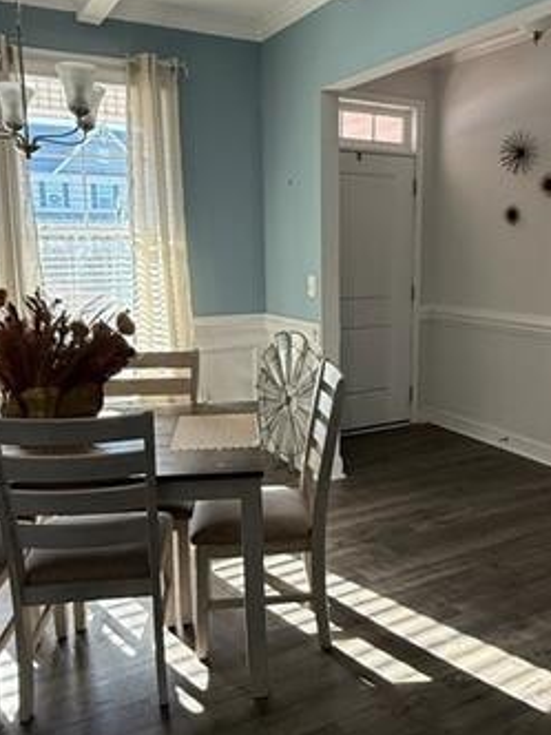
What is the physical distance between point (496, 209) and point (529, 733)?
353cm

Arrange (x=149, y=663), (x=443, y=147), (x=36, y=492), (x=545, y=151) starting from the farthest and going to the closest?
(x=443, y=147), (x=545, y=151), (x=149, y=663), (x=36, y=492)

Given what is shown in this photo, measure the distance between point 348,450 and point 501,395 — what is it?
1140 mm

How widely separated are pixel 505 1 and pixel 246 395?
3091 millimetres

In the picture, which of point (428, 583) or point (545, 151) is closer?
point (428, 583)

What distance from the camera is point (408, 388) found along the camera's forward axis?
18.1ft

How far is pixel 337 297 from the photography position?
435 cm

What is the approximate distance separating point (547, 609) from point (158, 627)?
1523 millimetres

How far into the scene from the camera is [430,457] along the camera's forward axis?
469 centimetres

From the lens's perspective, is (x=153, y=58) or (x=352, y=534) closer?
(x=352, y=534)

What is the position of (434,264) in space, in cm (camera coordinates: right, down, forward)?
(126, -79, 534)

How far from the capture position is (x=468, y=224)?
196 inches

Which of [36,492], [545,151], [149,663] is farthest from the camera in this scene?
[545,151]

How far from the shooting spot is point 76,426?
6.25 ft

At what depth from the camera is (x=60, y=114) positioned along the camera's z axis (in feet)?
14.2

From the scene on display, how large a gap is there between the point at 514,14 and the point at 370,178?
231 centimetres

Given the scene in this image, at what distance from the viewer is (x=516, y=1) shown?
2743 mm

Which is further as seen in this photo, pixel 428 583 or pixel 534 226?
pixel 534 226

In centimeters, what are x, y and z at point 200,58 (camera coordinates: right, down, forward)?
(-46, -200, 462)

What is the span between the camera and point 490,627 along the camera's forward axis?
8.53 ft

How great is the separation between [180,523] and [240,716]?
0.67 meters

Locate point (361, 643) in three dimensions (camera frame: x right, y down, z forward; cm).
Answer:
(33, 101, 257)

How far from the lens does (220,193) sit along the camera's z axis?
15.7 ft
